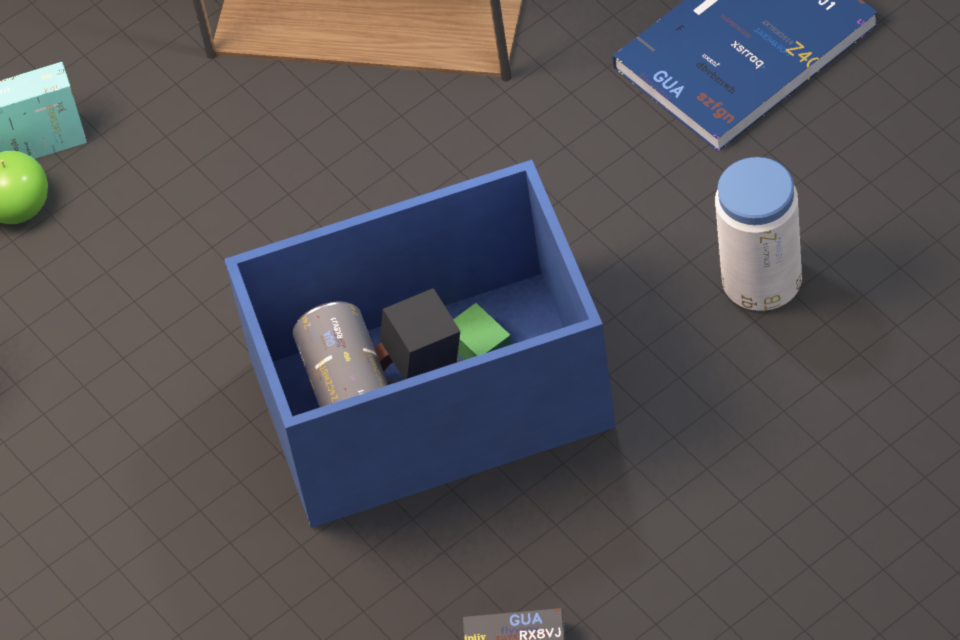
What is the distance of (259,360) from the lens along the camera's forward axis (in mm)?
3507

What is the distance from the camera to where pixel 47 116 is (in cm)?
380.8

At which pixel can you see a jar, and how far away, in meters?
(758, 234), 3.554 meters

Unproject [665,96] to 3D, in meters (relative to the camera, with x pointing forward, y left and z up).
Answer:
(3.793, -0.183, 0.220)

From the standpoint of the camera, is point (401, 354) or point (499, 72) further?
point (499, 72)

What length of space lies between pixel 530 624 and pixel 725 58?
2.196 ft

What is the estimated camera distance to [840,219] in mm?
3713

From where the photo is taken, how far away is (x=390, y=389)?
3446 millimetres

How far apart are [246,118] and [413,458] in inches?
19.31

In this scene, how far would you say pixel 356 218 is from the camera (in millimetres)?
3559

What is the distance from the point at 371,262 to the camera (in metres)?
3.607

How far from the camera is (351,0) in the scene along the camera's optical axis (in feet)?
12.868

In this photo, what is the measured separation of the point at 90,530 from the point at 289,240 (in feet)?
1.088

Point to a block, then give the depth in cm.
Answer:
[479, 333], 363.4 cm

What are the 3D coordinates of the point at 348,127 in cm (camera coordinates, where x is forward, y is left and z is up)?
(383.7, 13.1, 19.2)

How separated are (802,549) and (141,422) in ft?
2.111

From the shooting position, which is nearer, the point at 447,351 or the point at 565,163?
the point at 447,351

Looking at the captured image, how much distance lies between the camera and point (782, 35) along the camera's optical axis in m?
3.822

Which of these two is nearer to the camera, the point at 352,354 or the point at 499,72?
the point at 352,354
